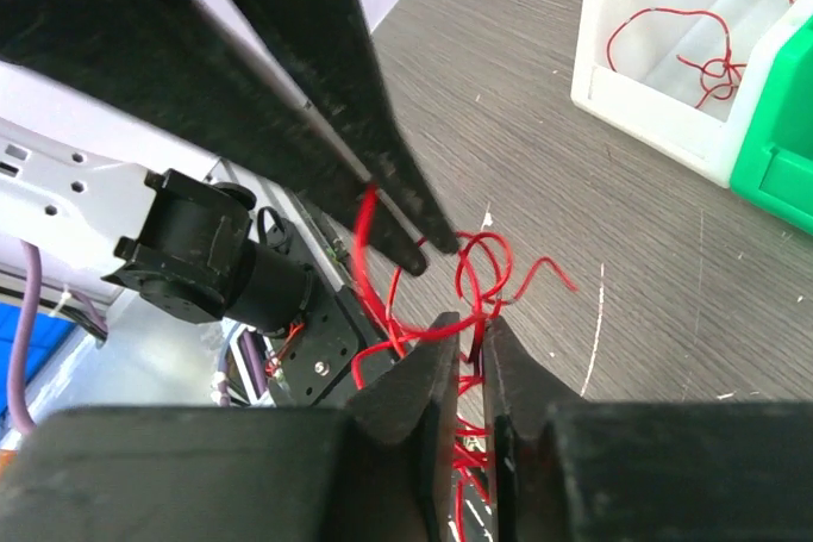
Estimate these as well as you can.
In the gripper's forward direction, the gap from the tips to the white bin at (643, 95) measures 16.9 cm.
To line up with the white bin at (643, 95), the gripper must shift right.
